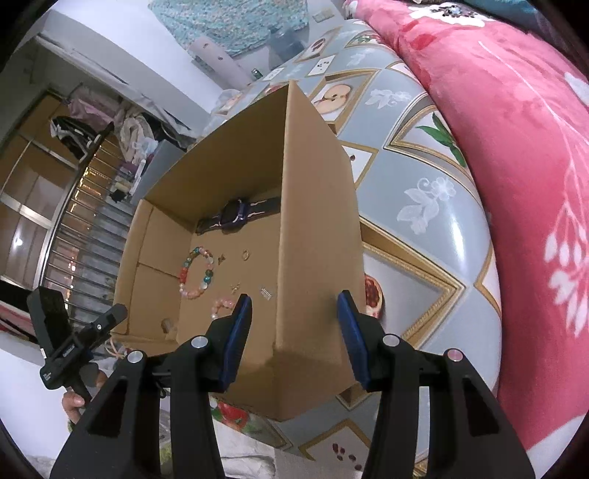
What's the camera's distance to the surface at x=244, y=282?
~0.249 meters

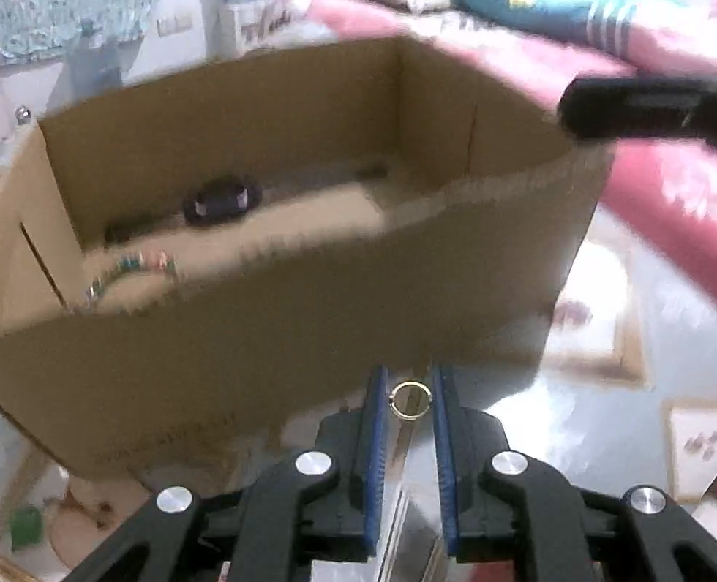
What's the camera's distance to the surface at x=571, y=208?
~0.193 meters

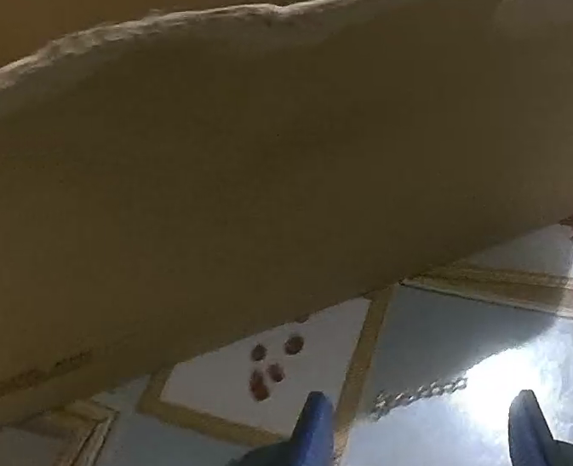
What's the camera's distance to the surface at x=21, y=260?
~0.113 meters

